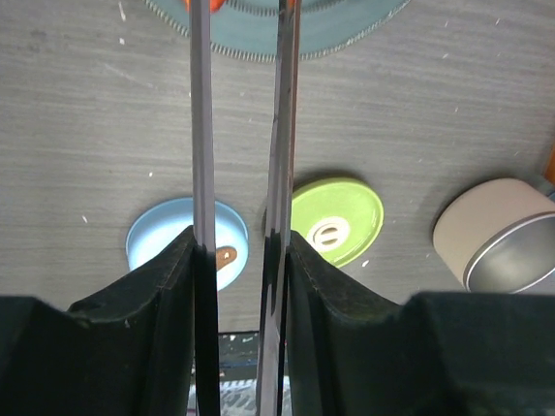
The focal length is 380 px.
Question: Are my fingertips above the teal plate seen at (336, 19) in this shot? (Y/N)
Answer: N.

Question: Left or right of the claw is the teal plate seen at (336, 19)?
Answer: Right.

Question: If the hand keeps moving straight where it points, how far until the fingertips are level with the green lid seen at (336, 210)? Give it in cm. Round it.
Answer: 13 centimetres.

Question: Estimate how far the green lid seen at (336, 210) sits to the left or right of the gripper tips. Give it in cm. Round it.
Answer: 9 centimetres to the right.

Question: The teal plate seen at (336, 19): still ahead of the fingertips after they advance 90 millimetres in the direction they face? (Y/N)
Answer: Y.

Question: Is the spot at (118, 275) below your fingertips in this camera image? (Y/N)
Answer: Y.

